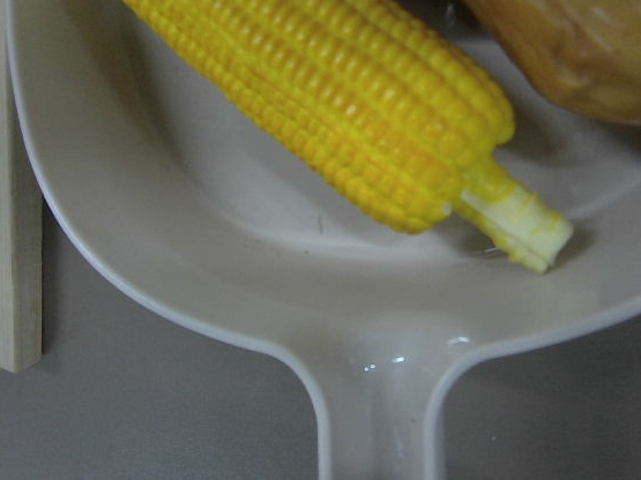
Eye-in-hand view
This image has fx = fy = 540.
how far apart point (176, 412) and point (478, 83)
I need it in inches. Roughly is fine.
8 inches
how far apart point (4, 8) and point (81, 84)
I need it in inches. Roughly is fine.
3 inches
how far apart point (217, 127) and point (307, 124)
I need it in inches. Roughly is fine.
3 inches
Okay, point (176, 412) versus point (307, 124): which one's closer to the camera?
point (307, 124)
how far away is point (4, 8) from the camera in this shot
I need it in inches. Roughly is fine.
9 inches
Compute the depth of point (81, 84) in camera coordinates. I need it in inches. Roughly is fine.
7 inches
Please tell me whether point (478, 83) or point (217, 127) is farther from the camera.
point (217, 127)
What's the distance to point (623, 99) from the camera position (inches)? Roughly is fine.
5 inches
